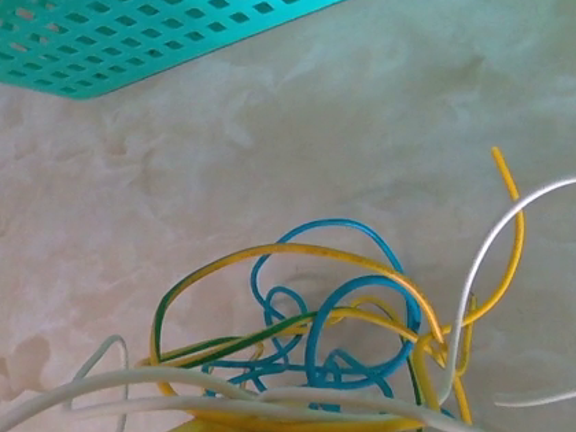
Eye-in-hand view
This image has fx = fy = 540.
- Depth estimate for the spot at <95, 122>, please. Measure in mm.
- Roughly 262 millimeters
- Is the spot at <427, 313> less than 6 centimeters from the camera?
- No
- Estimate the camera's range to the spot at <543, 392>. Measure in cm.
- Roughly 14.0 centimeters
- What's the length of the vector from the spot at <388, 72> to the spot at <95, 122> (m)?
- Roughly 0.148 meters
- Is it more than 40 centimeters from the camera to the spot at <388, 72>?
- No
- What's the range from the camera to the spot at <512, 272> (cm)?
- Roughly 15.0 centimeters
